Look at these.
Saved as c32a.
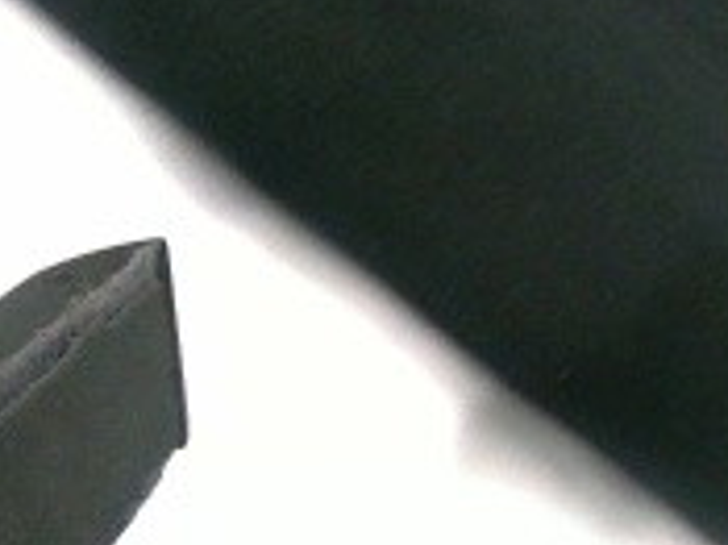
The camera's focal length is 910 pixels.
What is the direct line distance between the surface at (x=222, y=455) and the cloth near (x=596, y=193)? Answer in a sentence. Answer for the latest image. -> The vector from the surface at (x=222, y=455) to the cloth near (x=596, y=193) has a length of 94 mm.
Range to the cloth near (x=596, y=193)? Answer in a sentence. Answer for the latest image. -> The image puts the cloth near (x=596, y=193) at a depth of 195 mm.
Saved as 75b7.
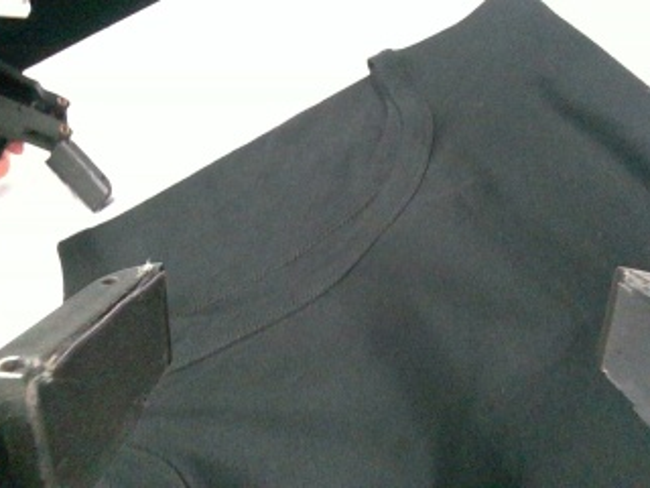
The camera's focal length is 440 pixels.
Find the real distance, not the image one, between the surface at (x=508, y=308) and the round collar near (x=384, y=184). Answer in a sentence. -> Measured point to point, the surface at (x=508, y=308) and the round collar near (x=384, y=184) are 88 mm apart.
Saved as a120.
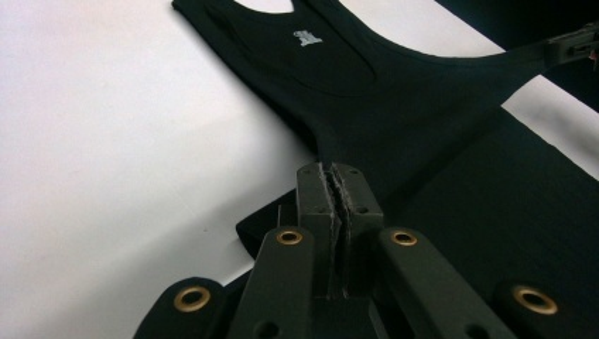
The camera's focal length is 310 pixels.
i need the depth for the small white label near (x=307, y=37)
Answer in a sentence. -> The z-distance from the camera to the small white label near (x=307, y=37) is 323 mm.
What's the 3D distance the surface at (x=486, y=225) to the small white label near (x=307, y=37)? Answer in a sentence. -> The distance separating the surface at (x=486, y=225) and the small white label near (x=307, y=37) is roughly 244 mm.
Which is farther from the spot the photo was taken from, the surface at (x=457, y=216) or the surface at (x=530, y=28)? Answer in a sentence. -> Of the surface at (x=457, y=216) and the surface at (x=530, y=28), the one with the larger depth is the surface at (x=530, y=28).
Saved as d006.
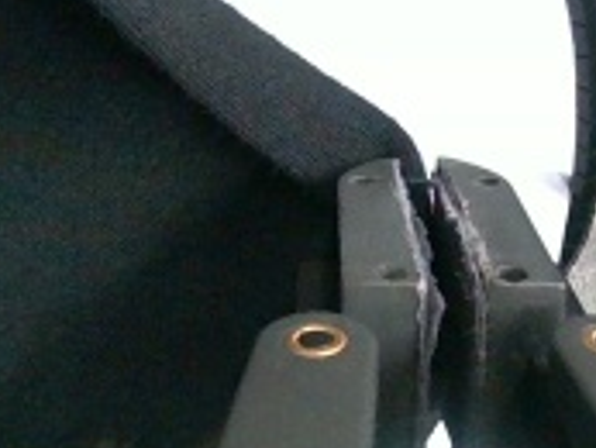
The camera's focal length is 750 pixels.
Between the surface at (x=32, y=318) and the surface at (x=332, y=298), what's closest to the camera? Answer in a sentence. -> Between the surface at (x=32, y=318) and the surface at (x=332, y=298), the one that comes first in depth is the surface at (x=332, y=298).
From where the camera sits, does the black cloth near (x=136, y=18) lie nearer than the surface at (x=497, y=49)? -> yes
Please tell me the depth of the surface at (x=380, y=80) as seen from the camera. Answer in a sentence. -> The estimated depth of the surface at (x=380, y=80) from the camera is 226 mm.
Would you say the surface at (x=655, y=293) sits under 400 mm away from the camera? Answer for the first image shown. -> yes
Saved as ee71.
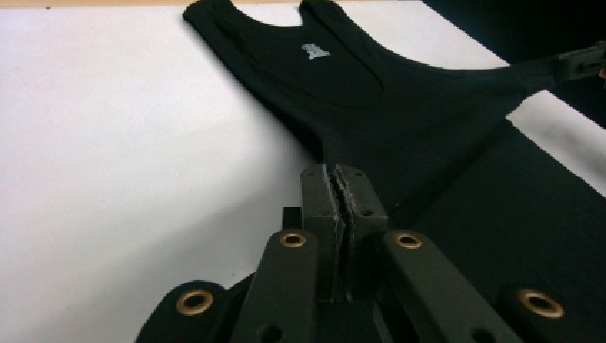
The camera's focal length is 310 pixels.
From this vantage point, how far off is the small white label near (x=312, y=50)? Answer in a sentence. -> Judging by eye, the small white label near (x=312, y=50) is 326 mm from the camera.
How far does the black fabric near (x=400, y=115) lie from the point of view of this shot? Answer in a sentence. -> The black fabric near (x=400, y=115) lies at roughly 279 mm from the camera.
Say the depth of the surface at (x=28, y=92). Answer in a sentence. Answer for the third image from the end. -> The z-distance from the camera to the surface at (x=28, y=92) is 180 mm.
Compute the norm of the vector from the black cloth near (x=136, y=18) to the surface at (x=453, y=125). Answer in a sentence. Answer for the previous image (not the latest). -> A straight line from the black cloth near (x=136, y=18) to the surface at (x=453, y=125) would be 119 mm long.
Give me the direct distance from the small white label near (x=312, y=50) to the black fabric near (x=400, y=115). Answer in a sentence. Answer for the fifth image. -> Between the small white label near (x=312, y=50) and the black fabric near (x=400, y=115), the distance is 119 mm.
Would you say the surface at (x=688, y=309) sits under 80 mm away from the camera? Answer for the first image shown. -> no
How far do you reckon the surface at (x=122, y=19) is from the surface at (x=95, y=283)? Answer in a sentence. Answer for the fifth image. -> A string stretched from the surface at (x=122, y=19) to the surface at (x=95, y=283) would measure 223 mm.
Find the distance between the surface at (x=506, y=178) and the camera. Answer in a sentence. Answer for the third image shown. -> The range from the camera to the surface at (x=506, y=178) is 282 mm.
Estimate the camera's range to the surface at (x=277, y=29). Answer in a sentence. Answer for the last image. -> The range from the camera to the surface at (x=277, y=29) is 330 mm.
